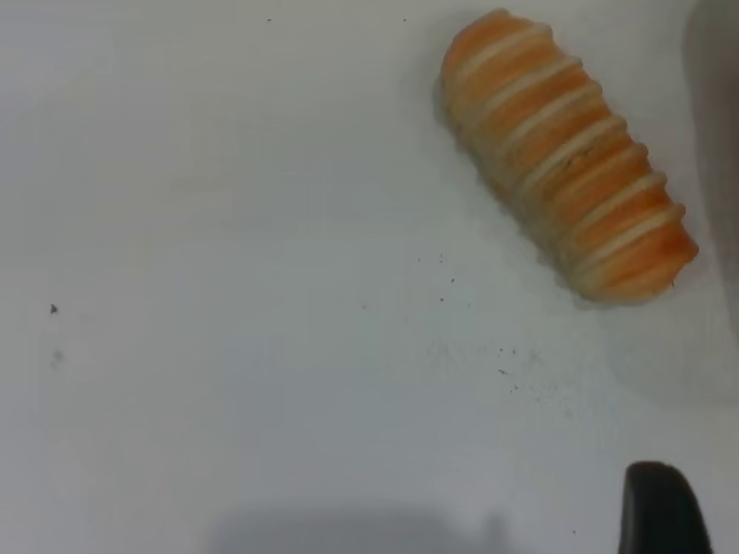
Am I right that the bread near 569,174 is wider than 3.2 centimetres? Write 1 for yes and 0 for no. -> 1
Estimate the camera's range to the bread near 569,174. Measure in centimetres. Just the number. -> 38.6
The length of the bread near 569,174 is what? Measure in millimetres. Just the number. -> 145
